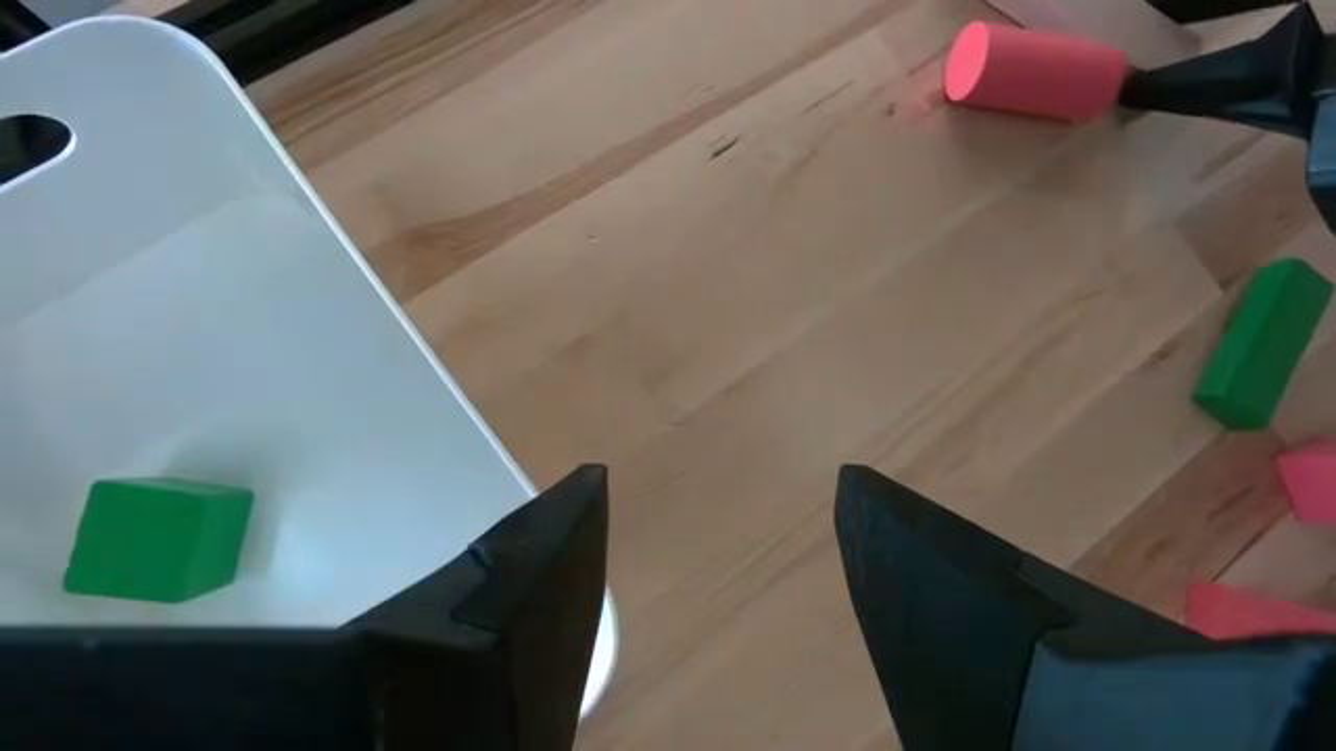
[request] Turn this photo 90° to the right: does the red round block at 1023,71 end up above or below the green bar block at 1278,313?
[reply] Above.
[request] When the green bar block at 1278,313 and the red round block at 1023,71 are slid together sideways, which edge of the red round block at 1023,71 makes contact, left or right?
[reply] Right.
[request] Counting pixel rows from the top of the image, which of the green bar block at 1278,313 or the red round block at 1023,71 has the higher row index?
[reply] The green bar block.
